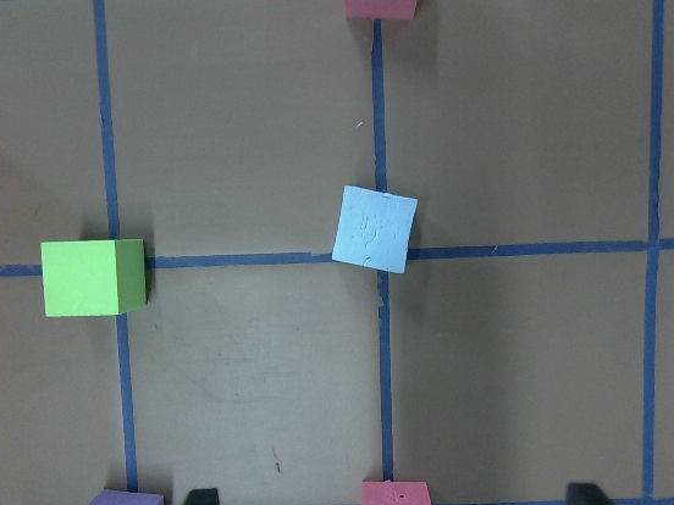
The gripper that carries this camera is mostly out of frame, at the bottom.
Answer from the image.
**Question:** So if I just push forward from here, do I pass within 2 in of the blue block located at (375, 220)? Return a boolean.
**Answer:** False

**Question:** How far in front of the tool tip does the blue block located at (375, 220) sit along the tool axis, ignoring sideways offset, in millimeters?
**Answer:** About 308 mm along the axis.

